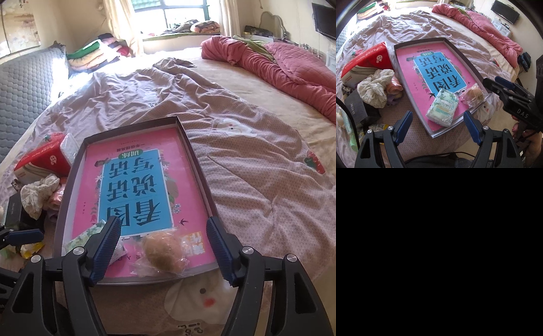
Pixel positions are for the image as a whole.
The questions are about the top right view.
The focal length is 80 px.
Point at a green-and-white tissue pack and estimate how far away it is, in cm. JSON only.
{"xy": [442, 108], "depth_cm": 16.2}
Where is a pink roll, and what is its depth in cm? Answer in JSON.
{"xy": [394, 86], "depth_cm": 15.3}
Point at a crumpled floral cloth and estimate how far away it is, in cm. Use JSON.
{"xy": [375, 88], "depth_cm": 11.2}
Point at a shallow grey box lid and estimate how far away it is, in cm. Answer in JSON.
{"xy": [460, 51], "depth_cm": 27.1}
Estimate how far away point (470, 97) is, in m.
0.192
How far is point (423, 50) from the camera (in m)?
0.267
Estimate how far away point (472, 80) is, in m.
0.259
